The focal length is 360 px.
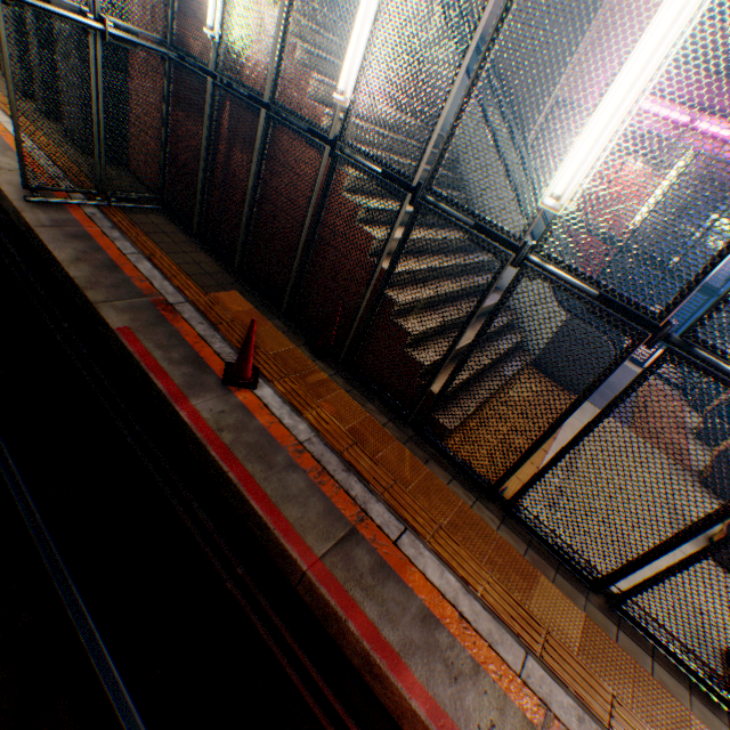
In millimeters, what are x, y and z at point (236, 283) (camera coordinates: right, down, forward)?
(-2115, -1344, 6016)

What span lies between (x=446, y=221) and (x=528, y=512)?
3.22 meters

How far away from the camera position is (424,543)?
3570mm

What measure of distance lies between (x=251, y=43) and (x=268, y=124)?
124 centimetres

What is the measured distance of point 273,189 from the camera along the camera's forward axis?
5.46m

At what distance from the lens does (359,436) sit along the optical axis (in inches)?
171

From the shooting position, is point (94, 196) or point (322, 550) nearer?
point (322, 550)

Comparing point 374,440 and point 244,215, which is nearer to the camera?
point 374,440

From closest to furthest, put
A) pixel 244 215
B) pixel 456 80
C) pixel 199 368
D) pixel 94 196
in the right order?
pixel 456 80, pixel 199 368, pixel 244 215, pixel 94 196

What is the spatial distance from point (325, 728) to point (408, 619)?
1.15 meters

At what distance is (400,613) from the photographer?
301cm

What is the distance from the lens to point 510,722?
2695 millimetres

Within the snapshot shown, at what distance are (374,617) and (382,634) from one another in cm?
13

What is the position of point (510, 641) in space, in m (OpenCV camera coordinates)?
(1.25, 2.38, 3.14)

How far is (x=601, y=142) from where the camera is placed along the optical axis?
275cm

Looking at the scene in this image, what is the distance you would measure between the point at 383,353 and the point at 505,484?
229cm

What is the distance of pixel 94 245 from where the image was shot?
17.7ft

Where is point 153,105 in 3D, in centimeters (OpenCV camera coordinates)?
(-358, -439, 618)

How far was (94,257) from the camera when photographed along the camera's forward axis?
518 cm

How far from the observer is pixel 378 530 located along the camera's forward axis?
11.5 ft

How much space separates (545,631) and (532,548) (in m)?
0.82

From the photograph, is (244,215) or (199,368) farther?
(244,215)

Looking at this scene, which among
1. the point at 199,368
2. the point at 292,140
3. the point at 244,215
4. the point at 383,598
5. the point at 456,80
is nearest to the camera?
the point at 383,598
